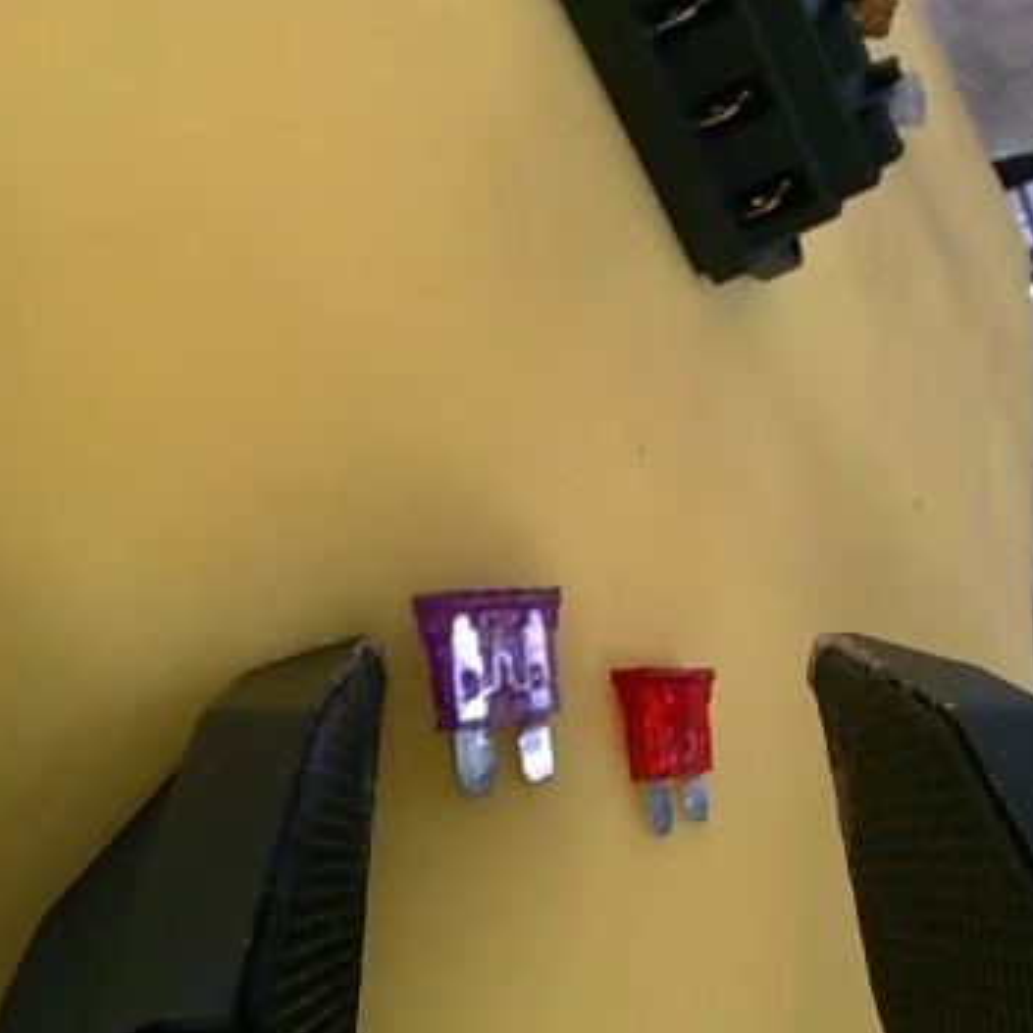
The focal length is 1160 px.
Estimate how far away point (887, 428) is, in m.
0.251
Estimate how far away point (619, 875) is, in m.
0.121
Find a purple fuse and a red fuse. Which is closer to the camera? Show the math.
Purple fuse: at (490, 675), depth ≈ 10.3 cm
Red fuse: at (663, 731), depth ≈ 13.0 cm
Depths: 10.3 < 13.0
Answer: purple fuse
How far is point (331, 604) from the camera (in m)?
0.097
